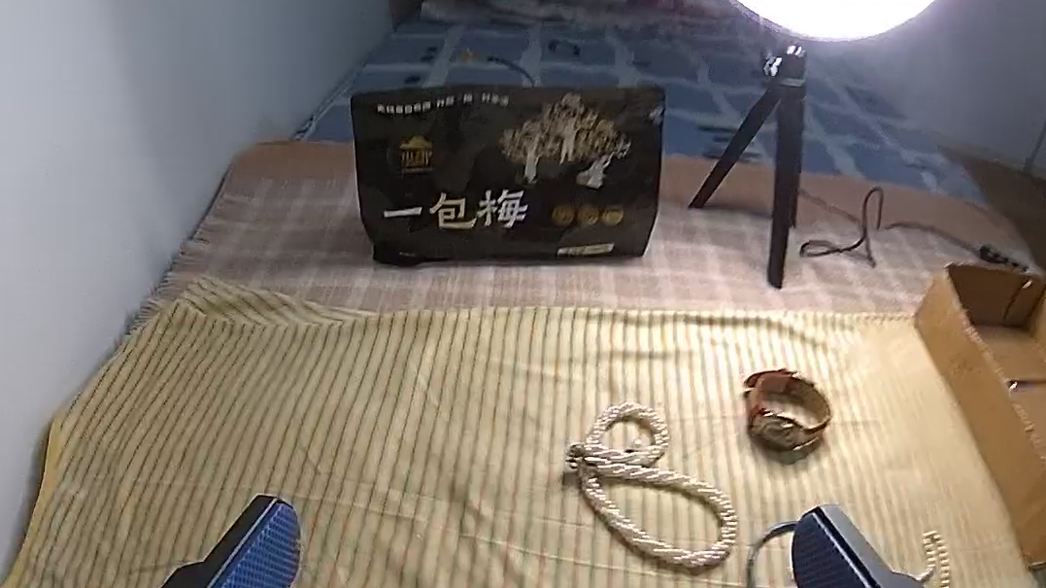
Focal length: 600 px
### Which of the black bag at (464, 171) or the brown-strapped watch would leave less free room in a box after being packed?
The black bag.

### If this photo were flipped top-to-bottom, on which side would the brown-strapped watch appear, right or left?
Right.

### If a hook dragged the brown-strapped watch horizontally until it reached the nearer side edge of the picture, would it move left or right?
Right.

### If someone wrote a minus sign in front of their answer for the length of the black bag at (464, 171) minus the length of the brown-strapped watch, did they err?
Yes.

